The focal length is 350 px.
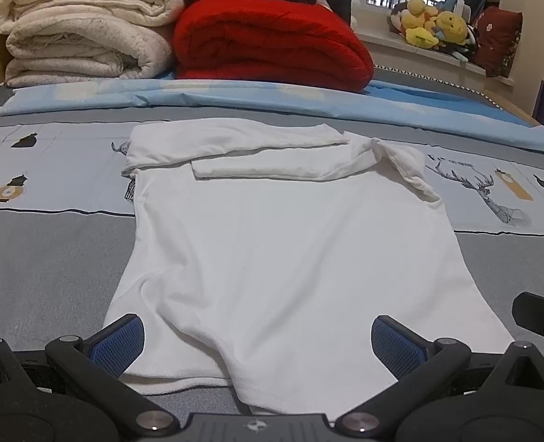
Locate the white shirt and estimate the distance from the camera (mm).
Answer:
(283,249), 415 mm

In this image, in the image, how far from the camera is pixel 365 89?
1.069 metres

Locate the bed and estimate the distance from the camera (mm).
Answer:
[10, 258], 341 mm

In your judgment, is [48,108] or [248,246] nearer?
[248,246]

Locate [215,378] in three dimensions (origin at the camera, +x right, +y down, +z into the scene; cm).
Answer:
(-4.7, 13.3, 27.3)

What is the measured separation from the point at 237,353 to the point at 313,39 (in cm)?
83.7

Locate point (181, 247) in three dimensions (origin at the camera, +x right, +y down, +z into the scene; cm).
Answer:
(-10.5, 3.0, 39.7)

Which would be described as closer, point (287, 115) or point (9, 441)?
point (9, 441)

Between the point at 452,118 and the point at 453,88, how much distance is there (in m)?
0.622

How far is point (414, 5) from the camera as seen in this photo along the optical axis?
1.409m

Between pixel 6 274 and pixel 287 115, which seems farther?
pixel 287 115

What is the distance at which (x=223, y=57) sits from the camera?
88.9 cm

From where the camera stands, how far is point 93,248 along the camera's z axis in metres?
0.376

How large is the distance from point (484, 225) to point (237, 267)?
1.395 feet

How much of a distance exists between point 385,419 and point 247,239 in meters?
0.367

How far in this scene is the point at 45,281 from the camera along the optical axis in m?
0.325

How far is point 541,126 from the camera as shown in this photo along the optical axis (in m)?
1.017

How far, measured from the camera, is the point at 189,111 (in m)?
0.739

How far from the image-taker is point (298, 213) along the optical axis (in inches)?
18.83
